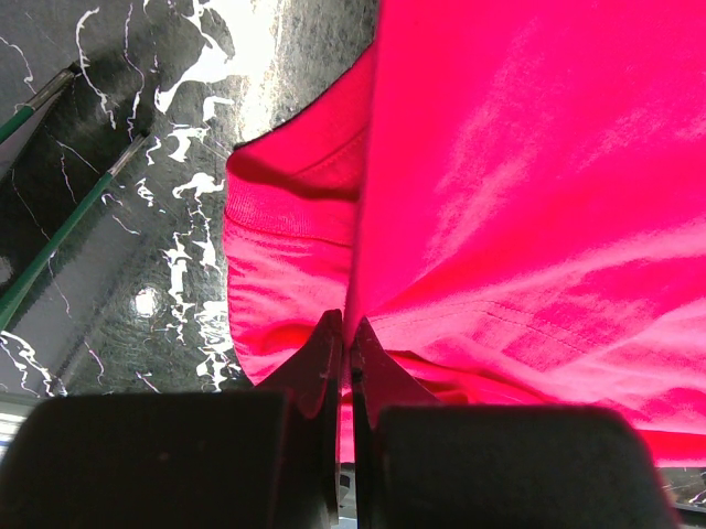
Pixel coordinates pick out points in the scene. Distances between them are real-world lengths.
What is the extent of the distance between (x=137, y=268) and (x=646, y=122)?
21.8cm

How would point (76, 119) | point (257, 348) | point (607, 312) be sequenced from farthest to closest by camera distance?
point (257, 348)
point (607, 312)
point (76, 119)

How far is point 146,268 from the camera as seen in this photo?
20.8 cm

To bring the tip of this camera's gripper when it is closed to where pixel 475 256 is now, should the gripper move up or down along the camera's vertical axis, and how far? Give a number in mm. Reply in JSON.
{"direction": "up", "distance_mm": 24}

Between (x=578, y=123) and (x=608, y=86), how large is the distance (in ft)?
0.043

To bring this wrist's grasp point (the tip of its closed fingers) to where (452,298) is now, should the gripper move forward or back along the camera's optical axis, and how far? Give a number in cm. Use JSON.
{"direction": "forward", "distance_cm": 3.5}

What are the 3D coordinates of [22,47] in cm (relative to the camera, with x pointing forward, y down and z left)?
(13.8, -7.2, 10.8)

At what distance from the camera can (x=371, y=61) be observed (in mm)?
134

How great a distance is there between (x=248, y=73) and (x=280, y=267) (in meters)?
0.079

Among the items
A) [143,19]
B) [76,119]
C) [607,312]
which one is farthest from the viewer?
[607,312]

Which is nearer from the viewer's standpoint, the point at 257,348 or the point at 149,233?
the point at 149,233

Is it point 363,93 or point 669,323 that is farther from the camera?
point 669,323

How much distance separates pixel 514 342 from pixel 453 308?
0.042m

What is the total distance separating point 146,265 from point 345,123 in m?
0.124

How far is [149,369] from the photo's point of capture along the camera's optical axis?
27.5 cm

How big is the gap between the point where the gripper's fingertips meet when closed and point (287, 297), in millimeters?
64

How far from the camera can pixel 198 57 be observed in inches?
5.41

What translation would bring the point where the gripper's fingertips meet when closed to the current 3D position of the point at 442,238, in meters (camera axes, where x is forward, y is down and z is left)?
(0.019, -0.031, -0.036)

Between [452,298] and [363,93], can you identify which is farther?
[452,298]

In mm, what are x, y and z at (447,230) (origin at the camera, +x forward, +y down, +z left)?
(166, -15, -36)

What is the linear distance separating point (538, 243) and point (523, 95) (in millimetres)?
57

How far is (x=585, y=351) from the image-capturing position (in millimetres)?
206

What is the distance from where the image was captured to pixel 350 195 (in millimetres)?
165

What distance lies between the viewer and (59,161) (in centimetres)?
16.8

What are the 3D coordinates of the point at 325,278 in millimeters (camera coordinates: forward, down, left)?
(189, 4, 13)

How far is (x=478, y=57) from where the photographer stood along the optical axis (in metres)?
0.127

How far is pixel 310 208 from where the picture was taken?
0.554 feet
